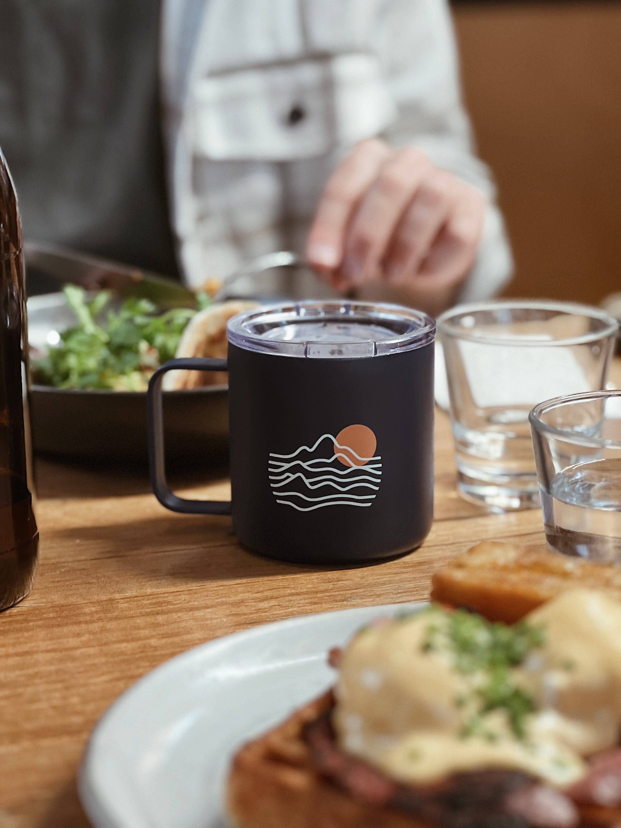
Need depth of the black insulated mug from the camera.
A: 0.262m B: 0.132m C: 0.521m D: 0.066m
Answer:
C: 0.521m
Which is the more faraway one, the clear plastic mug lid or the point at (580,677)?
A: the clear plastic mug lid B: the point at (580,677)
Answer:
A: the clear plastic mug lid
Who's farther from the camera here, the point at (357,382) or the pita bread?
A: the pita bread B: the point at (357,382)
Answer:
A: the pita bread
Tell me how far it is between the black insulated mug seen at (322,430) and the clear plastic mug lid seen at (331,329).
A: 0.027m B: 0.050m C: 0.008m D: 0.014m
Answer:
B: 0.050m
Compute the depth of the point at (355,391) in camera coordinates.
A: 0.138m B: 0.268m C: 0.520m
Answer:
C: 0.520m
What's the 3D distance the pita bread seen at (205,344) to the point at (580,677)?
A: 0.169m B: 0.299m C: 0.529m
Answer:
B: 0.299m
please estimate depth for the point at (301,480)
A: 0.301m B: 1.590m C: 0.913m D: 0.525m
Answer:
D: 0.525m
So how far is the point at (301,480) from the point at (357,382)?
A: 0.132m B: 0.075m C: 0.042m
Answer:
C: 0.042m
